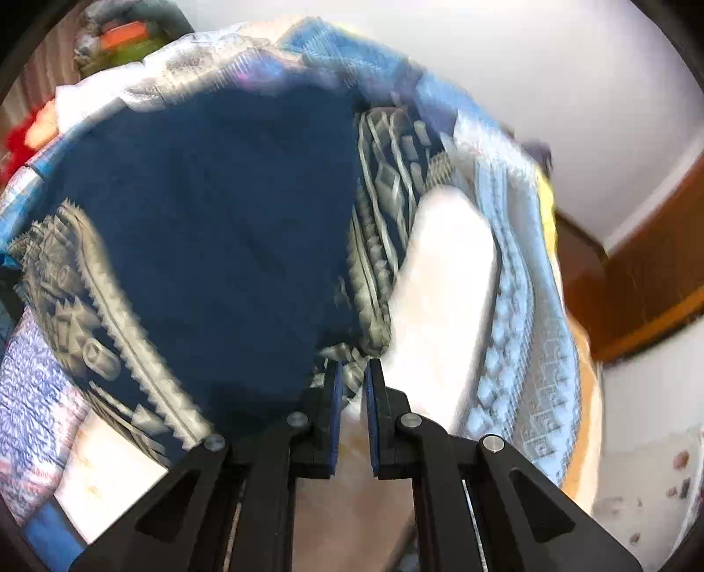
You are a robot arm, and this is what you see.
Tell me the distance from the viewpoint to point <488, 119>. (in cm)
35.1 centimeters
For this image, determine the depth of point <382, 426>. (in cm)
7.4 centimeters
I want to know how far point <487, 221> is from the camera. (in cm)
16.4 centimeters
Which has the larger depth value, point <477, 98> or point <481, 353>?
Point <477, 98>
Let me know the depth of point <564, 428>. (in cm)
10.1 centimeters
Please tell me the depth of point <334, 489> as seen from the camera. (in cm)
9.8 centimeters
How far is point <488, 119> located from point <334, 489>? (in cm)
52.3 centimeters
